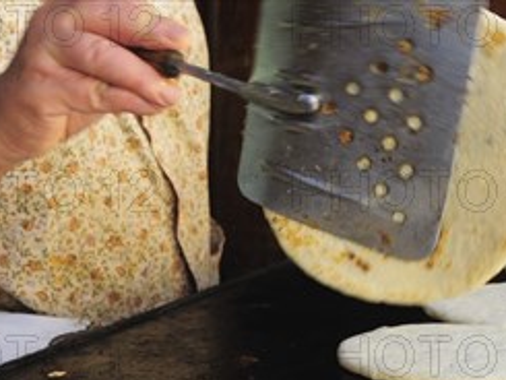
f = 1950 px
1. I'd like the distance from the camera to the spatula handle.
About 1146 millimeters.
